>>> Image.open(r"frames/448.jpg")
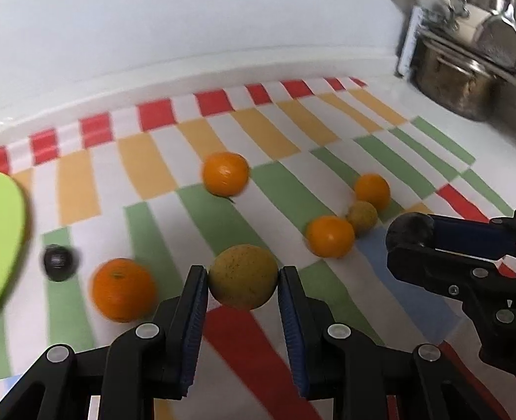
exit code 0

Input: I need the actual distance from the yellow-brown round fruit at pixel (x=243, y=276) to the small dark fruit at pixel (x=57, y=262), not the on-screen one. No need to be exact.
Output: 142 mm
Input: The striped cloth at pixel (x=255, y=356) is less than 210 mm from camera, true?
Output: yep
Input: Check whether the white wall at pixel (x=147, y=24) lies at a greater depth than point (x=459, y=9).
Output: nope
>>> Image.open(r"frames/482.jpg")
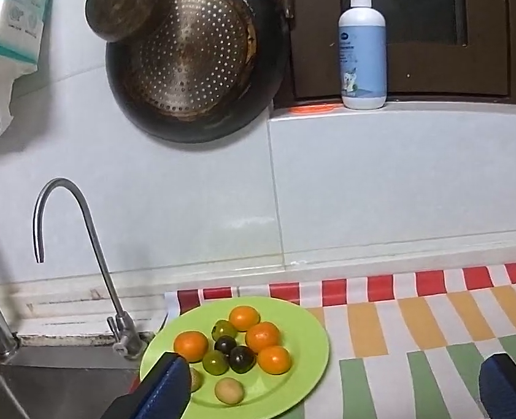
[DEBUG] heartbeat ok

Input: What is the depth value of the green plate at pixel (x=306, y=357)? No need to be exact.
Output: 387 mm
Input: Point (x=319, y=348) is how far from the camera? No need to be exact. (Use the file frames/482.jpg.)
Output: 390 mm
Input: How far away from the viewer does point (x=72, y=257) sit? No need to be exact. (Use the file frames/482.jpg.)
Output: 555 mm
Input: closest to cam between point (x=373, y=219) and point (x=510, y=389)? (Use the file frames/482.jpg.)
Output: point (x=510, y=389)
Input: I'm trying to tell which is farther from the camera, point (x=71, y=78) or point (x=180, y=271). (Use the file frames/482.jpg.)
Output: point (x=180, y=271)
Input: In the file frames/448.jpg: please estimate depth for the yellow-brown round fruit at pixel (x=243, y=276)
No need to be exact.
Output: 118 mm
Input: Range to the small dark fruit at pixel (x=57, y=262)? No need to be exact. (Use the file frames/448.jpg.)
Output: 172 mm
